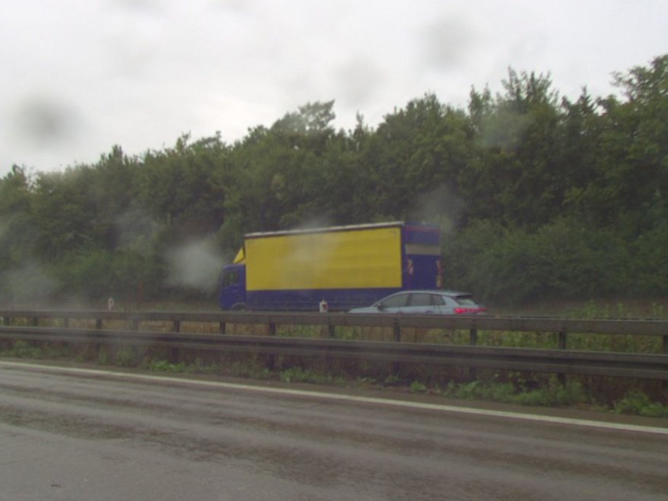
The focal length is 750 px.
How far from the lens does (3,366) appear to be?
16.4 meters

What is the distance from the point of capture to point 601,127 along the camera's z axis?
36903mm

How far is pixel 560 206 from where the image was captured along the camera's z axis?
40197mm

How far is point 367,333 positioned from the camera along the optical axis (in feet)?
44.5

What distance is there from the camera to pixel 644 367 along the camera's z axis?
9.68 meters

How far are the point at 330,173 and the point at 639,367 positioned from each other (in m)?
36.3

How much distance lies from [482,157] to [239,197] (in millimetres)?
18787

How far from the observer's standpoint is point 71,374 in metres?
14.4

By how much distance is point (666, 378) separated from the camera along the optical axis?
9.48 metres

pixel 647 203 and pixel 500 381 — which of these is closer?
pixel 500 381

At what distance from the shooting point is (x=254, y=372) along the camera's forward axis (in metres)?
13.9

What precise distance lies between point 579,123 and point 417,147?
858cm

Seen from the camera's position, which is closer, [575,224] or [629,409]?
[629,409]

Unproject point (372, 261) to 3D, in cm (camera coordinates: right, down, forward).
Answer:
(130, 37, 2671)

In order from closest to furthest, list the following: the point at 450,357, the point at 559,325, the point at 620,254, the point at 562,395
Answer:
1. the point at 562,395
2. the point at 450,357
3. the point at 559,325
4. the point at 620,254

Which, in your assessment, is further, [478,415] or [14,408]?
[14,408]

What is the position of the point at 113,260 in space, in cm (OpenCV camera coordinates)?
(-1720, 75, 5705)

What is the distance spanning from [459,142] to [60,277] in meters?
33.7

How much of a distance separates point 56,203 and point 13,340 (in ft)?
154

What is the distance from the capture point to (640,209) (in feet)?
120

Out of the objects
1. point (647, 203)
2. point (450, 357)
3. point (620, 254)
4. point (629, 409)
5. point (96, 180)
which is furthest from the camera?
point (96, 180)

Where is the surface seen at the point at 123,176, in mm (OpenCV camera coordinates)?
(-17335, -5900, 60510)

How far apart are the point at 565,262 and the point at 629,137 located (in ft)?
24.1
